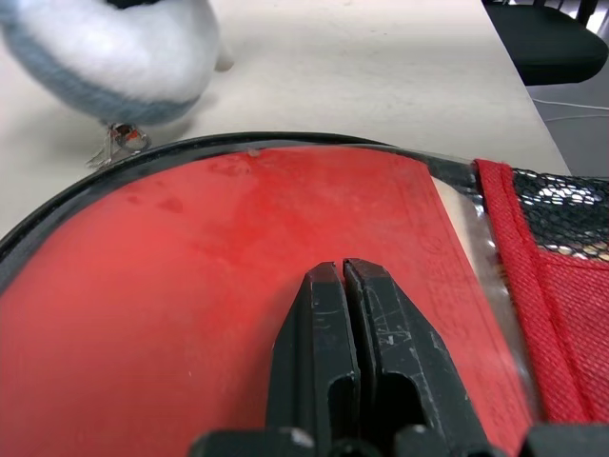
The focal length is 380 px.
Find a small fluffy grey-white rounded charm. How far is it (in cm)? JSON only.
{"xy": [126, 61], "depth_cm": 13.3}
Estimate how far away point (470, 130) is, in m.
0.188
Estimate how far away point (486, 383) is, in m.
0.086
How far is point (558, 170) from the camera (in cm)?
16.7
